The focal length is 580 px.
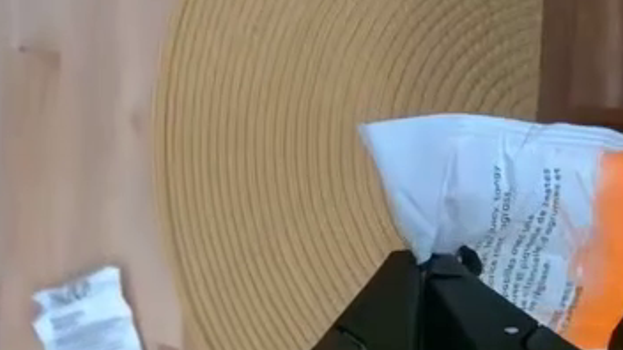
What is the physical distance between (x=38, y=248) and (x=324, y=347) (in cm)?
32.2

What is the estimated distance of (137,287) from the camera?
317mm

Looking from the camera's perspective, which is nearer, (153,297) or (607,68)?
(607,68)

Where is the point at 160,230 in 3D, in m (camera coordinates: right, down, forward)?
(-0.077, 0.029, 0.307)

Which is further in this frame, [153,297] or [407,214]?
[153,297]

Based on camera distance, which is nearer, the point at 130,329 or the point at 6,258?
the point at 130,329

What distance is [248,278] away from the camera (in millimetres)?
280

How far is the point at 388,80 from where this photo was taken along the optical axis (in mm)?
242

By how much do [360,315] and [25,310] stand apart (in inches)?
13.11

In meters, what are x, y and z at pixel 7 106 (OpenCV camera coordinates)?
(-0.174, -0.039, 0.356)

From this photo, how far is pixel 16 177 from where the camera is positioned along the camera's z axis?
0.355 metres

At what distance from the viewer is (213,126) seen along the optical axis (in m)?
0.287

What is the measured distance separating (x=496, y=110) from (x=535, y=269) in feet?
0.379

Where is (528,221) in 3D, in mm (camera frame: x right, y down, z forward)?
(45, 10, 115)

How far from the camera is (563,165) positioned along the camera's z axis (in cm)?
11.5

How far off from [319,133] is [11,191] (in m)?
0.205

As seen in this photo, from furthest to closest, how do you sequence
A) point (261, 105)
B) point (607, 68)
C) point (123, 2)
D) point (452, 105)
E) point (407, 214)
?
point (123, 2)
point (261, 105)
point (452, 105)
point (607, 68)
point (407, 214)

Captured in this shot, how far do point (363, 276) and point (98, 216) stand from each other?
0.521 ft

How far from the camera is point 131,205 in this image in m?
0.316

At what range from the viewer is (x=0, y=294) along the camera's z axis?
0.365 metres

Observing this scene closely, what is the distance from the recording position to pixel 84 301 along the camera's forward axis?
0.329 metres

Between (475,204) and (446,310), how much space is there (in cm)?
3.9

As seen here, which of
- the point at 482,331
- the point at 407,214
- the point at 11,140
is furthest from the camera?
the point at 11,140
